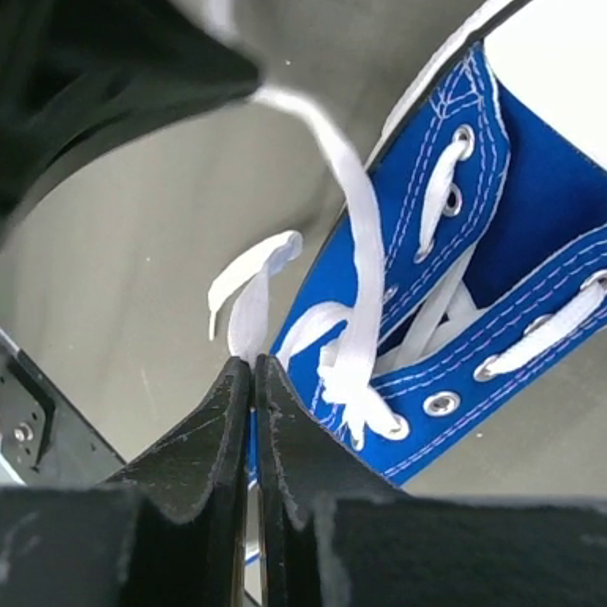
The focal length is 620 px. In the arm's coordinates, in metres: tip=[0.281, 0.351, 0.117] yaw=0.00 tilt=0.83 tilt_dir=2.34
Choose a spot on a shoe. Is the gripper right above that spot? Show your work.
Shoe: pixel (576, 153)
Where the gripper would land: (344, 317)
Error right in the image ≈ 0.054 m
Error up in the image ≈ 0.050 m
Image right, in the arm's axes = (cos(yaw), sin(yaw)) = (cos(0.00), sin(0.00)) = (1.000, 0.000)
Image up, in the arm's axes = (-sin(yaw), cos(yaw)) = (0.000, 1.000)
Move = error right × image right + error up × image up = 0.054 × (1.000, 0.000) + 0.050 × (0.000, 1.000) = (0.054, 0.050) m
New position = tip + move = (0.281, 0.351) + (0.054, 0.050) = (0.335, 0.401) m
Length of the move = √(0.054² + 0.050²) = 0.074 m
Lined up (within 0.02 m)? 0.074 ≥ 0.02, so no
